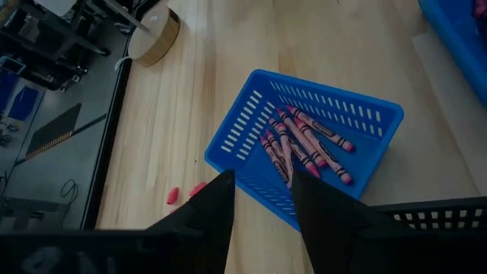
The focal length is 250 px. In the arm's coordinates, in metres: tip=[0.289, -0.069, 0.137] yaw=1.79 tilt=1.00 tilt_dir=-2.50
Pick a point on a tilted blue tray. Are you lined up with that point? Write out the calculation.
Tilted blue tray: pixel (305, 152)
Where the gripper would land if lowered straight down: (346, 230)
Gap right in the picture ~ -0.023 m
Gap up in the picture ~ 0.078 m
Picture right, in the arm's axes = (cos(yaw), sin(yaw)) = (cos(1.79), sin(1.79)) = (-0.217, 0.976)
Picture up, in the arm's axes = (-sin(yaw), cos(yaw)) = (-0.976, -0.217)
Move = gap right * picture right + gap up * picture up = -0.023 * (-0.217, 0.976) + 0.078 * (-0.976, -0.217) = (-0.071, -0.039) m
Goal = tip + move = (0.289, -0.069) + (-0.071, -0.039) = (0.218, -0.108) m
Length of the move = sqrt((-0.071)**2 + (-0.039)**2) = 0.081 m
Lined up (within 0.02 m)? 0.081 >= 0.02, so no
